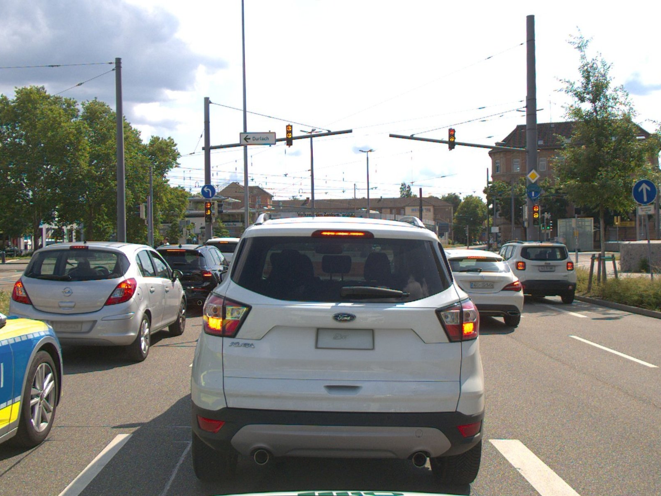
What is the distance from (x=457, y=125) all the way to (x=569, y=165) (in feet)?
27.1

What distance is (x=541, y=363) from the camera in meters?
8.98

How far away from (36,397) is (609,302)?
1614 centimetres

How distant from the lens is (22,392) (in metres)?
4.32

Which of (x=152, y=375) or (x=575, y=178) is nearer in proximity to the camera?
(x=152, y=375)

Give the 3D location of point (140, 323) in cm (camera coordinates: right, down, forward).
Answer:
(-237, 90, 826)

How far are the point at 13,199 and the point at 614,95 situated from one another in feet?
242

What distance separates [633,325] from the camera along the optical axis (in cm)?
1315

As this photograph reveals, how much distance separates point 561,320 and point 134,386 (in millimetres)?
9675

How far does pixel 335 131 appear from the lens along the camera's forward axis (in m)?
31.2

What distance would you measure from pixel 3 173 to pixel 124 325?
78.1m

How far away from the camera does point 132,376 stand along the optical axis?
756 cm

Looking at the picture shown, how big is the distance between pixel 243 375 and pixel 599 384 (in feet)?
17.7

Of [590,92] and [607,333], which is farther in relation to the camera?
[590,92]

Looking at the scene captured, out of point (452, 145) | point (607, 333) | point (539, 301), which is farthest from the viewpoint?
point (452, 145)

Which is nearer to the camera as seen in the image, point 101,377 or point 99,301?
point 101,377

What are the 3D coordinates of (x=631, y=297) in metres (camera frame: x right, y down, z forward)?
(7.55, 1.18, 16.94)

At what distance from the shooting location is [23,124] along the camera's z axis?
78.8 metres

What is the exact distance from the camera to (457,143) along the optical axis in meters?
28.5

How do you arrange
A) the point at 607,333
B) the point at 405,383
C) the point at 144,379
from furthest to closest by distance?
the point at 607,333 > the point at 144,379 > the point at 405,383

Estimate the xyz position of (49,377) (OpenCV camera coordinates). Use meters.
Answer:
(-2.16, 0.95, 5.09)

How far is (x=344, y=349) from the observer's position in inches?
141

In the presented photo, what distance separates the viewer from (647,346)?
10.4 metres
